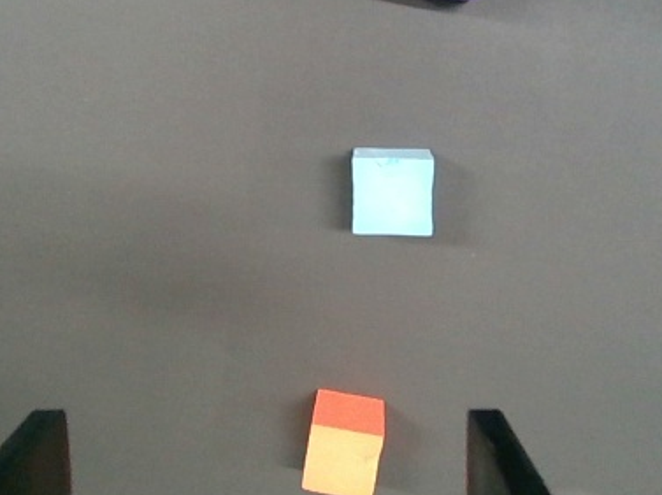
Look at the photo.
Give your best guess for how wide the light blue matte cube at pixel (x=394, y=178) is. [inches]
2.3 in.
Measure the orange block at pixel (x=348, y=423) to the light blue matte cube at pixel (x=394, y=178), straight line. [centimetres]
21.3 cm.
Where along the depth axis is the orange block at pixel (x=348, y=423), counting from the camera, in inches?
22.4 in.
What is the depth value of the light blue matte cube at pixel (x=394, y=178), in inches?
20.5 in.
